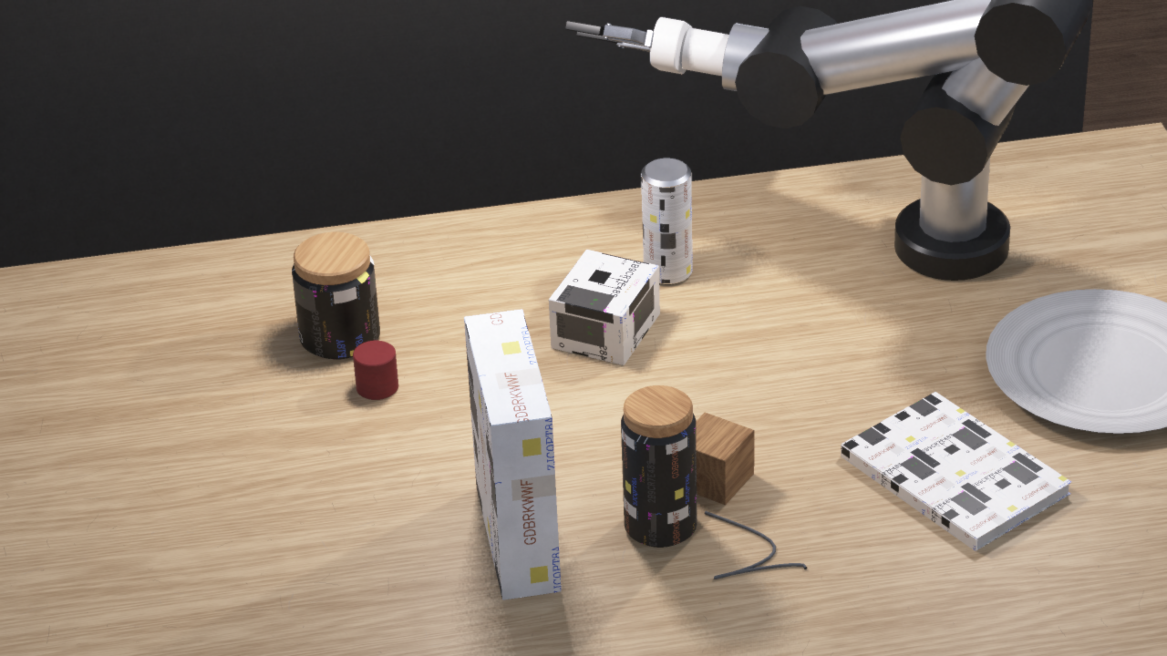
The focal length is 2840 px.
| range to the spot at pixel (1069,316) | 298 cm |
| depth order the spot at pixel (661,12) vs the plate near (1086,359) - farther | The spot at pixel (661,12) |
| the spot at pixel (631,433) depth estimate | 265 cm |
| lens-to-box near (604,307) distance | 293 cm |
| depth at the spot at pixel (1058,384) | 290 cm |
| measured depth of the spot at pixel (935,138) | 296 cm |
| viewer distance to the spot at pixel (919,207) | 311 cm |
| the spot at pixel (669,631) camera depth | 263 cm |
